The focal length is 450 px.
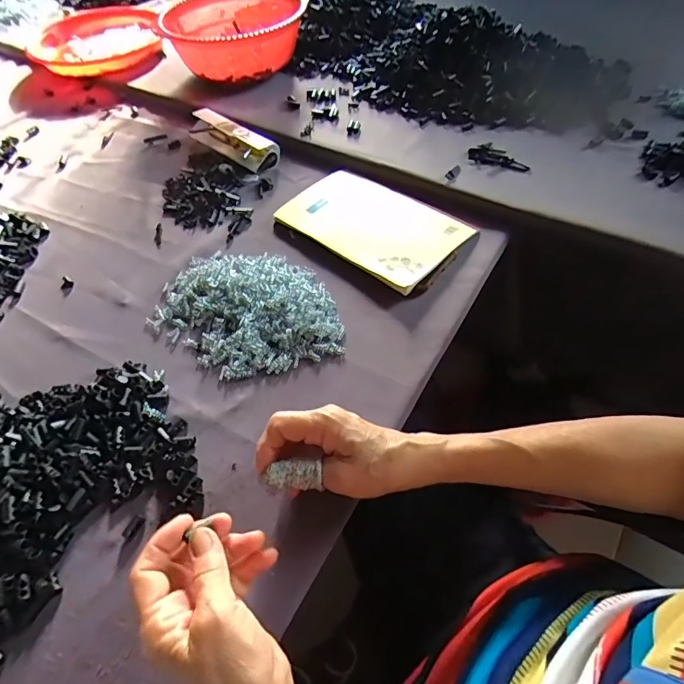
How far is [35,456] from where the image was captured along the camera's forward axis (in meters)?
0.36

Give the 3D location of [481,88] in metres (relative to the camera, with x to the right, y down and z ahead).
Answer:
(0.209, -0.379, 0.673)

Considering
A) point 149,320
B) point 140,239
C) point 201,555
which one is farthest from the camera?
point 140,239

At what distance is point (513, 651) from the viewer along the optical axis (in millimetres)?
288

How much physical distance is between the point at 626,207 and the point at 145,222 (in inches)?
23.31

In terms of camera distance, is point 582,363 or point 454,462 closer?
point 454,462

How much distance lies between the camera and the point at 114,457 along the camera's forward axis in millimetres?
382

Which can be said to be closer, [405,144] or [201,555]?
[201,555]

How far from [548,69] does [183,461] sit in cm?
75.4

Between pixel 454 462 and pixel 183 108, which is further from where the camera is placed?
pixel 183 108

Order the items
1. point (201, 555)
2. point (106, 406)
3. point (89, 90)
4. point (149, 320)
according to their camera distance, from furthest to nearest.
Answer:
point (89, 90) → point (149, 320) → point (106, 406) → point (201, 555)

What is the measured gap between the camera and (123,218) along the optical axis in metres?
0.59

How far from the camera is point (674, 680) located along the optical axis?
20.1cm

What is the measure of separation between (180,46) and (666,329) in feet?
2.65

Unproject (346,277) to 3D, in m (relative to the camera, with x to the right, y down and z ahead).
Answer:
(0.005, -0.072, 0.505)

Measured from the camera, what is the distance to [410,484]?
0.32 meters

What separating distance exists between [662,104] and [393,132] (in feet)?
1.38

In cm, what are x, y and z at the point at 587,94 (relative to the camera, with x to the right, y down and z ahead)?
(39.8, -40.1, 73.0)

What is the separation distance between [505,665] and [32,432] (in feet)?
1.30

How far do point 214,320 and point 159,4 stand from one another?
0.97m

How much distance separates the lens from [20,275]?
53.3cm

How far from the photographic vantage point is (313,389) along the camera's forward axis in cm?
42.1

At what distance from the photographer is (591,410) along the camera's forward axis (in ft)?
2.58
